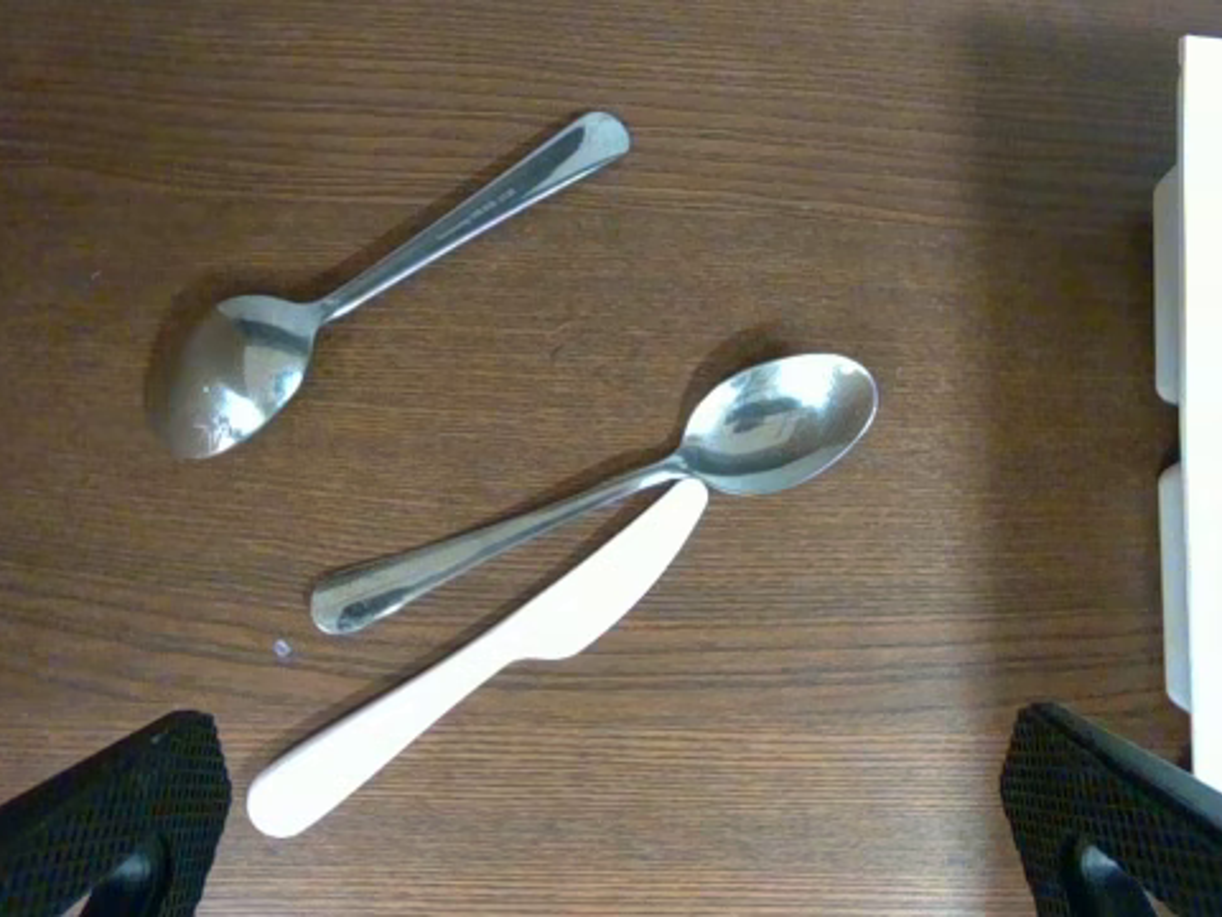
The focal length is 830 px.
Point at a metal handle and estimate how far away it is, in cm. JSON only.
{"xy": [586, 143], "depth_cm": 28.7}
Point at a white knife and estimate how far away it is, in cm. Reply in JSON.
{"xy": [316, 775], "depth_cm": 25.9}
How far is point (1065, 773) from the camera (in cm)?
8.3
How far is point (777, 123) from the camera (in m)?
0.295
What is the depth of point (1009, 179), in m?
0.297
